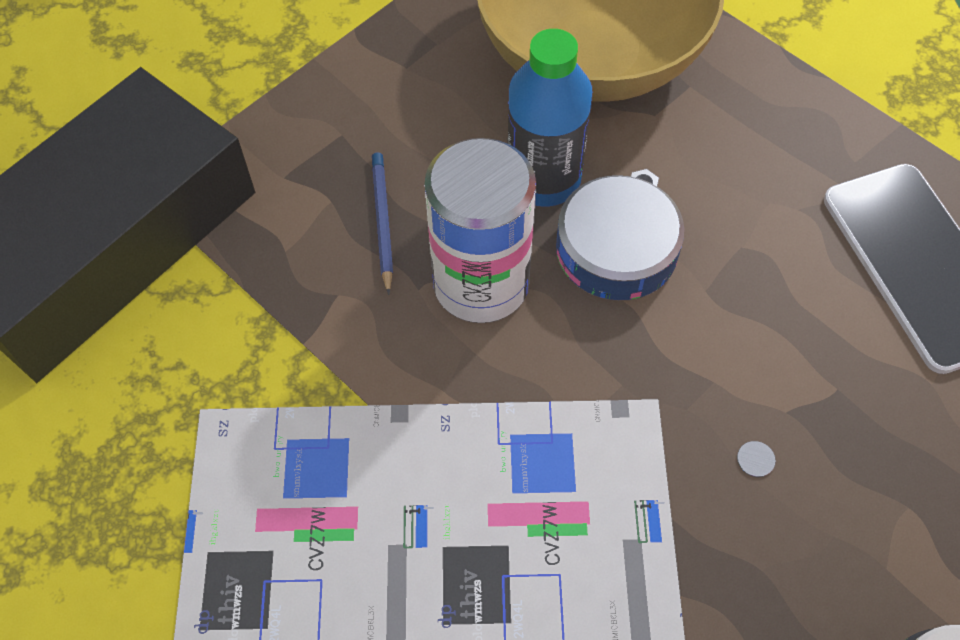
[request] Tell me how far into the scene the pencil @ (382,219) sits, measured from the camera. Give it in cm. Answer in a sentence.
[reply] Its depth is about 75.7 centimeters.
[request] Depth of the can @ (619,237) from the viewer in cm? Answer in a sentence.
[reply] It's about 71.6 centimeters away.
[request] As seen in the photo, which lies farther from the camera: pixel (477,130) or pixel (603,591)? Answer in a sentence.
[reply] It's pixel (477,130).
[request] What depth does the camera see the bottle @ (551,114) at in cm? Answer in a sentence.
[reply] The bottle @ (551,114) sits about 68.6 centimeters away.
[request] How far is the phone @ (907,255) from where the picture was taken in cm? Tell me briefly.
[reply] Roughly 73.9 centimeters from the viewpoint.
[request] How far does pixel (581,444) lie from the point of view of this shot in cm? Answer in a sentence.
[reply] It's roughly 68.2 centimeters from the lens.
[request] How far back from the lens is pixel (729,222) in cm? Answer in a sentence.
[reply] It's about 76.3 centimeters away.
[request] i need the depth for pixel (228,451)
Give it in cm. Answer in a sentence.
[reply] The depth is 68.1 centimeters.
